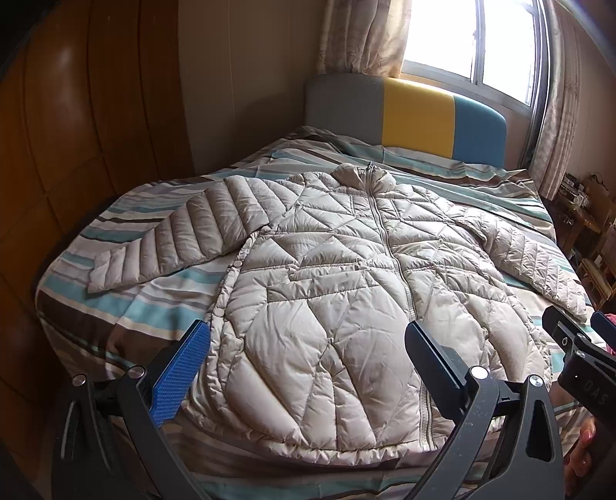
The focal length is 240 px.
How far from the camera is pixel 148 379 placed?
62 millimetres

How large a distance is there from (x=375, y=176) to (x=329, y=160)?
0.379 m

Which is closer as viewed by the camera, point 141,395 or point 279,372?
point 141,395

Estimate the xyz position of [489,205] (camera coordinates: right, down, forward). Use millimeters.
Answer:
(682, -193, 691)

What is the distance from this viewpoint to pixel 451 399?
0.061 m

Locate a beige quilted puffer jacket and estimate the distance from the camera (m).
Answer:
(327, 277), 0.307 m

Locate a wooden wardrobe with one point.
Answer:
(77, 135)

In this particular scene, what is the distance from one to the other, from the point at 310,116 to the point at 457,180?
75.7cm

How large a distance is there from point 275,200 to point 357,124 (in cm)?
78.3

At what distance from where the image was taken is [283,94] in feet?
3.922

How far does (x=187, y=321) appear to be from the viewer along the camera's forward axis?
0.965 ft

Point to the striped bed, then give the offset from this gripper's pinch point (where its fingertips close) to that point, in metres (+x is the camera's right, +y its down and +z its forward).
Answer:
(127, 304), offset (-0.314, 0.047, 0.190)

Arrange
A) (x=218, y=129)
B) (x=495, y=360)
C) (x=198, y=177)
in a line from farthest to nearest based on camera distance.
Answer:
1. (x=218, y=129)
2. (x=198, y=177)
3. (x=495, y=360)

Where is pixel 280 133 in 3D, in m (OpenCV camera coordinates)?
(-0.182, -0.798, 1.381)

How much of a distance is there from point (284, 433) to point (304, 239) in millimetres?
278

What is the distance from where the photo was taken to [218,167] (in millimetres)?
1633

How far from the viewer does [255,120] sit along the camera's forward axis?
1.339m

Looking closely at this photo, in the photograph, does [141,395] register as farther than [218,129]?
No

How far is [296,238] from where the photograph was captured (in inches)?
14.90

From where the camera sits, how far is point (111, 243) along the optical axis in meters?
0.451
